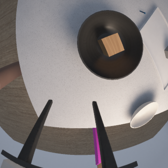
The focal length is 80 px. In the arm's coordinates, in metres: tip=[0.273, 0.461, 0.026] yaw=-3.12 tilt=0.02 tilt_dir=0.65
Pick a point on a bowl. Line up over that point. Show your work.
Bowl: pixel (94, 52)
Where the gripper would land: (75, 78)
Offset right in the picture ≈ 0.046 m
Offset up in the picture ≈ 0.075 m
Picture right, in the arm's axes = (cos(yaw), sin(yaw)) = (cos(-3.12), sin(-3.12)) = (-1.000, -0.022)
Picture up, in the arm's axes = (-sin(yaw), cos(yaw)) = (0.022, -1.000)
Move = offset right × picture right + offset up × picture up = 0.046 × (-1.000, -0.022) + 0.075 × (0.022, -1.000) = (-0.044, -0.076) m
Target = tip + move = (0.273, 0.461) + (-0.044, -0.076) = (0.229, 0.385) m
Distance to move = √((-0.044)² + (-0.076)²) = 0.088 m
Already lined up (within 0.02 m)? 0.088 ≥ 0.02, so no
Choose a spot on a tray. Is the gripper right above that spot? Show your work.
Tray: pixel (158, 47)
Where the gripper would land: (75, 78)
Offset right in the picture ≈ 0.278 m
Offset up in the picture ≈ 0.134 m
Picture right, in the arm's axes = (cos(yaw), sin(yaw)) = (cos(-3.12), sin(-3.12)) = (-1.000, -0.022)
Picture up, in the arm's axes = (-sin(yaw), cos(yaw)) = (0.022, -1.000)
Move = offset right × picture right + offset up × picture up = 0.278 × (-1.000, -0.022) + 0.134 × (0.022, -1.000) = (-0.275, -0.140) m
Target = tip + move = (0.273, 0.461) + (-0.275, -0.140) = (-0.002, 0.321) m
Distance to move = √((-0.275)² + (-0.140)²) = 0.309 m
Lined up (within 0.02 m)? 0.309 ≥ 0.02, so no
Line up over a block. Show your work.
Block: pixel (111, 44)
Where the gripper would land: (75, 78)
Offset right in the picture ≈ 0.073 m
Offset up in the picture ≈ 0.096 m
Picture right, in the arm's axes = (cos(yaw), sin(yaw)) = (cos(-3.12), sin(-3.12)) = (-1.000, -0.022)
Picture up, in the arm's axes = (-sin(yaw), cos(yaw)) = (0.022, -1.000)
Move = offset right × picture right + offset up × picture up = 0.073 × (-1.000, -0.022) + 0.096 × (0.022, -1.000) = (-0.071, -0.098) m
Target = tip + move = (0.273, 0.461) + (-0.071, -0.098) = (0.202, 0.363) m
Distance to move = √((-0.071)² + (-0.098)²) = 0.121 m
Already lined up (within 0.02 m)? 0.121 ≥ 0.02, so no
